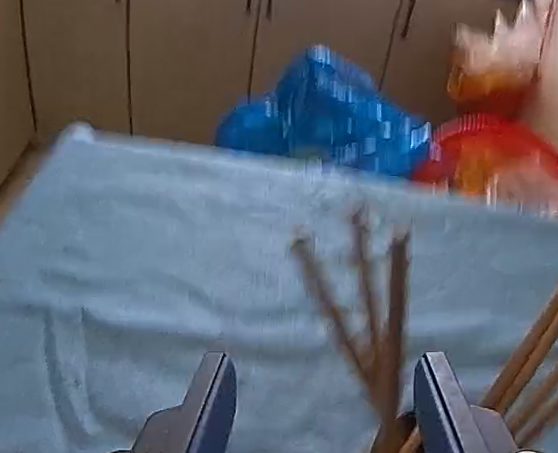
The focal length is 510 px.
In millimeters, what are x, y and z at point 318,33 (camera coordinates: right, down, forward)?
(99, -521, 1319)

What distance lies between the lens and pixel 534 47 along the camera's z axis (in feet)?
3.34

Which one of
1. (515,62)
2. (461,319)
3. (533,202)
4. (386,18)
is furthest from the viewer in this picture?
(386,18)

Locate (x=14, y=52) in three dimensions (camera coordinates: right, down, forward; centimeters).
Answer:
(-80.7, -51.9, 134.2)

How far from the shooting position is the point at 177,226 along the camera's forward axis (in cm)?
45.4

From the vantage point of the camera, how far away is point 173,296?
397 mm

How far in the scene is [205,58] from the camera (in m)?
1.39

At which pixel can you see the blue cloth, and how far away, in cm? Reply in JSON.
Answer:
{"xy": [163, 278], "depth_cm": 40.8}

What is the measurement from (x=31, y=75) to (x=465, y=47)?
1287 millimetres

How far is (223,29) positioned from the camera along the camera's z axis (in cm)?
133.1

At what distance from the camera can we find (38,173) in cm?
48.0

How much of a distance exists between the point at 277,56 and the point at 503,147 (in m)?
0.72

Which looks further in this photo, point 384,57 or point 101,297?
point 384,57

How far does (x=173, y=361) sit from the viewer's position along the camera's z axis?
354 millimetres

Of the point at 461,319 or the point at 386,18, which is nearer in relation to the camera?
the point at 461,319

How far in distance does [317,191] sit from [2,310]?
0.32m

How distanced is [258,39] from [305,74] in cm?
53.3

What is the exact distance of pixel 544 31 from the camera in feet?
3.52
